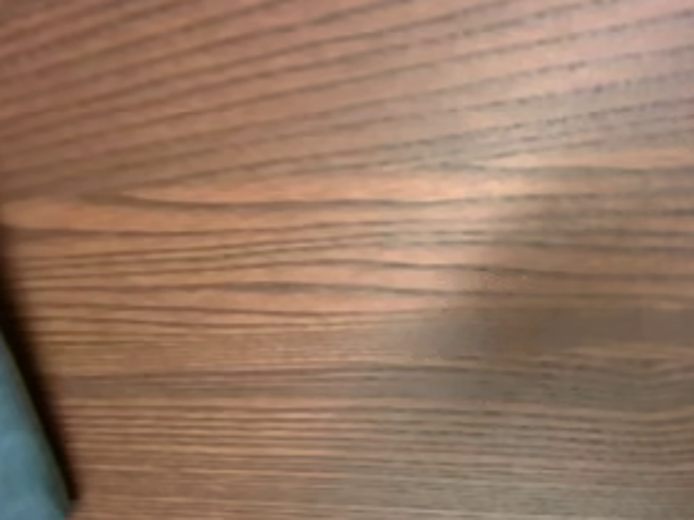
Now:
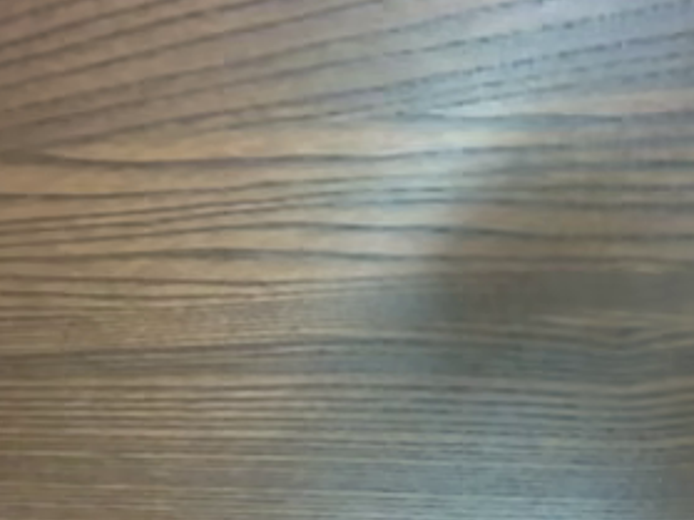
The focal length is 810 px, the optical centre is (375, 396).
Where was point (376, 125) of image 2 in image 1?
[423, 174]
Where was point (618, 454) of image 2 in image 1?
[640, 476]
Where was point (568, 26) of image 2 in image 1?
[597, 89]
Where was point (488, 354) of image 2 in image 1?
[521, 382]
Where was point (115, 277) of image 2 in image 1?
[182, 306]
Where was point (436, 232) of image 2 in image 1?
[475, 271]
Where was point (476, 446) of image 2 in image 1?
[508, 467]
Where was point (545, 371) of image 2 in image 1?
[574, 399]
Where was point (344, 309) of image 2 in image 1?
[390, 339]
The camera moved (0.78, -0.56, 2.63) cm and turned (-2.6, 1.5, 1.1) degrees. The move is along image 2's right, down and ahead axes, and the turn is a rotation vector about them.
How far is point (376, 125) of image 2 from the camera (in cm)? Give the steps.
In image 1: (423, 174)
Lens distortion: small
With the camera's turn undone = (423, 174) rotated by (2.6, -1.5, -1.1) degrees = (398, 134)
Parallax in x = 398 - 376 = 22 px
Pixels from centre = 398 - 375 = 23 px
Depth = (focal length * move right - pixels from centre * move ahead) / parallax = (810 * 0.78 - 23 * 2.63) / 22 = (631.8 - 60.49) / 22 = 571.31 / 22 = 26.0 cm
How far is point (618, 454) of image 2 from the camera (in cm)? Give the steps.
In image 1: (640, 476)
Lens distortion: small
With the camera's turn undone = (640, 476) rotated by (2.6, -1.5, -1.1) degrees = (617, 434)
Parallax in y = 434 - 454 = -20 px
Pixels from centre = 434 - 396 = 38 px
Depth = (focal length * move down - pixels from centre * move ahead) / parallax = (810 * (-0.56) - 38 * 2.63) / (-20) = (-453.6 - 99.94) / (-20) = -553.54 / (-20) = 27.7 cm
